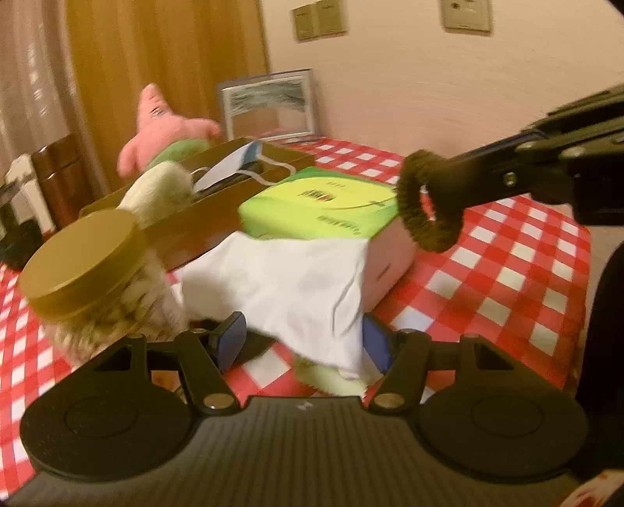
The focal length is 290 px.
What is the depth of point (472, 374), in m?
0.062
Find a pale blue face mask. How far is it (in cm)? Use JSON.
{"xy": [250, 153], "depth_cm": 35.6}
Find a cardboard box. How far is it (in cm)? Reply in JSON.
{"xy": [315, 203], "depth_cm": 22.7}
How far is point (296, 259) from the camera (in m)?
0.181
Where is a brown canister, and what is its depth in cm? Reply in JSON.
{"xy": [63, 194], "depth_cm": 39.5}
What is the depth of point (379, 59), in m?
0.448
